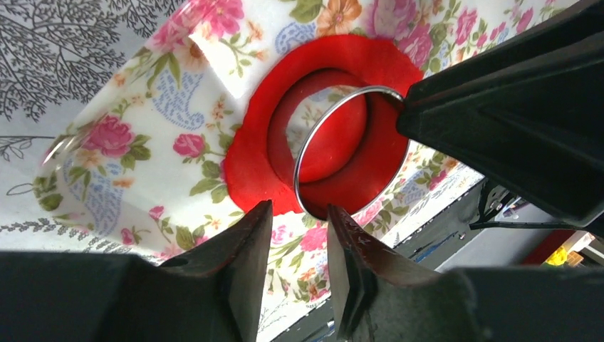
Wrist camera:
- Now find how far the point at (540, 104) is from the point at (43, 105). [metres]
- 0.176 m
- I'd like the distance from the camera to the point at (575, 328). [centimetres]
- 2.9 cm
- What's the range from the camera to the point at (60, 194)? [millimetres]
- 123 mm
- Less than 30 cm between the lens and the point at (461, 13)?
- yep
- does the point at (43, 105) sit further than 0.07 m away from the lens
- yep
